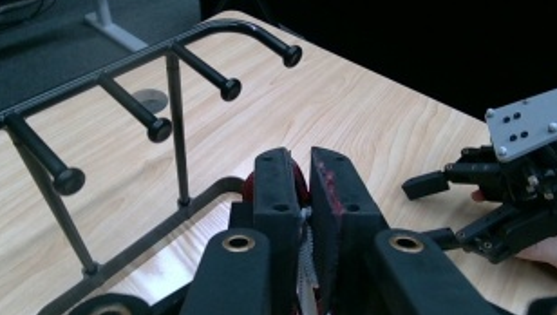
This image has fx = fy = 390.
### Report the depth value at the spot at pixel [366, 292]. Answer in a sentence.
The spot at pixel [366, 292] sits 7.8 cm from the camera.

### Report the depth value at the spot at pixel [216, 254]. Answer in a sentence.
The spot at pixel [216, 254] sits 6.6 cm from the camera.

### Report the depth value at the spot at pixel [530, 176]. Answer in a sentence.
The spot at pixel [530, 176] sits 27.5 cm from the camera.

### Report the depth value at the spot at pixel [147, 28]. Answer in a sentence.
The spot at pixel [147, 28] sits 180.9 cm from the camera.

### Report the depth value at the spot at pixel [136, 104]. Answer in a sentence.
The spot at pixel [136, 104] sits 17.9 cm from the camera.

### Report the depth value at the spot at pixel [469, 187]. Answer in a sentence.
The spot at pixel [469, 187] sits 42.0 cm from the camera.

### distance from camera to the spot at pixel [362, 133]? Answer in a sentence.
The picture puts the spot at pixel [362, 133] at a depth of 46.4 cm.

